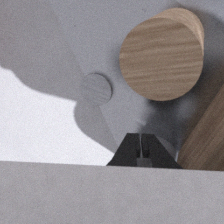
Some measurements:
From the camera's viewpoint, is the cylinder located at column 164, row 54 closer in than the coin located at column 96, row 89? Yes or no? Yes
From the camera's viewpoint, is the point at column 82, row 49 closer in than the point at column 67, row 142? Yes or no? Yes
Give me the depth of the point at column 42, row 78. About 5.6 inches
How far does the point at column 96, row 73 lie from the point of view of this shot? About 4.9 inches
How far off is the point at column 33, row 20 from whoever took this picture? About 5.0 inches
How far away does the point at column 157, row 111 sit from the point where this was shot? About 4.9 inches
